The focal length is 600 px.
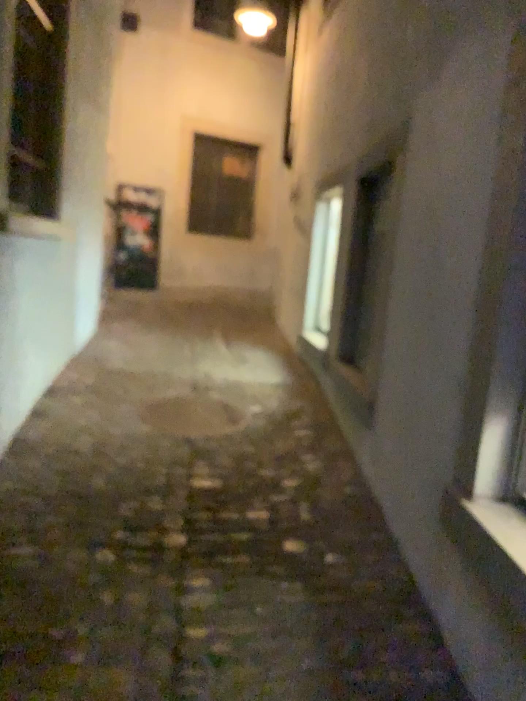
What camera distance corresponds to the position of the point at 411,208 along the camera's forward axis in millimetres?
2533

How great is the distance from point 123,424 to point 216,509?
1104mm

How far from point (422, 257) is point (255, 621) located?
144 centimetres

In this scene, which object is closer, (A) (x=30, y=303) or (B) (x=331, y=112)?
(A) (x=30, y=303)

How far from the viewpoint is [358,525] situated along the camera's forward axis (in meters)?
2.50

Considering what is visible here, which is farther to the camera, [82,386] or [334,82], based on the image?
[334,82]

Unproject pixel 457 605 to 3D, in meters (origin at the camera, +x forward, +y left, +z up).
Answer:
(1.73, -0.57, -0.76)

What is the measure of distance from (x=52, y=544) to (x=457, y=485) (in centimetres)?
142

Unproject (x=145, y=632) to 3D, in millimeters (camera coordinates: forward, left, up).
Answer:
(1783, 348, -864)

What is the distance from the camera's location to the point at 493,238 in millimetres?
1689

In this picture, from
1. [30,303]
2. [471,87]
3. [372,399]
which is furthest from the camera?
[30,303]

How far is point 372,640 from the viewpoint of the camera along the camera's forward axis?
1.81 meters

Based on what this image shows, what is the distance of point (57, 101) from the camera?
3920 millimetres

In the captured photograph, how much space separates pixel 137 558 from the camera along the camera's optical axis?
2.14 meters

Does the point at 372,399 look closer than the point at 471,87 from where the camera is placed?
No

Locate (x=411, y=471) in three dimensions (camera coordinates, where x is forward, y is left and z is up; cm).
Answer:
(225, -56, -48)

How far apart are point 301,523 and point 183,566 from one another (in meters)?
0.58

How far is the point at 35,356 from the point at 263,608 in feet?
6.91

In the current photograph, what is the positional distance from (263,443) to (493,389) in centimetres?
187

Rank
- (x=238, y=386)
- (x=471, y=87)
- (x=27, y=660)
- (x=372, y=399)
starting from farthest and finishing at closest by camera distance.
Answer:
(x=238, y=386) → (x=372, y=399) → (x=471, y=87) → (x=27, y=660)

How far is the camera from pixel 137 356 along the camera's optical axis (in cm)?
491

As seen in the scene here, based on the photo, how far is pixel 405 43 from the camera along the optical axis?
284cm

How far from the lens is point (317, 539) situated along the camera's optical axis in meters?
2.38
